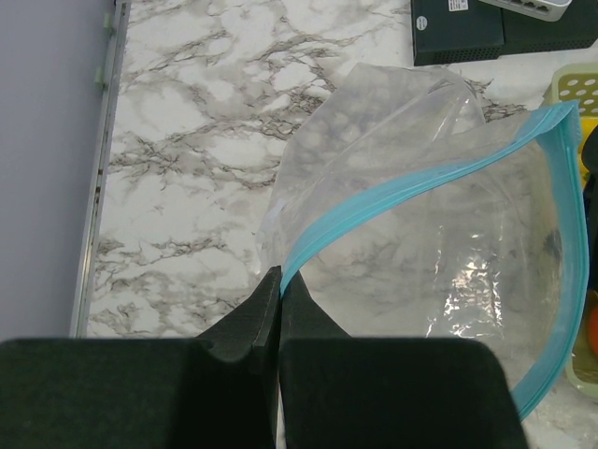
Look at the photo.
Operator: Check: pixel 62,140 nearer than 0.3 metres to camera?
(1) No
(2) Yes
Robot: (1)
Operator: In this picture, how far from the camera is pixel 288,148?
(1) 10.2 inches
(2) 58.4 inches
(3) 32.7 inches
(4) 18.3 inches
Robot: (4)
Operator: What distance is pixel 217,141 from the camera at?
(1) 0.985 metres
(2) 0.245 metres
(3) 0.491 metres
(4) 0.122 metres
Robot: (3)
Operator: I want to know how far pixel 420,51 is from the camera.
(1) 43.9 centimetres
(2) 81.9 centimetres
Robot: (1)
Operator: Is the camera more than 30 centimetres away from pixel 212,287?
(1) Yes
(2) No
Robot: (1)
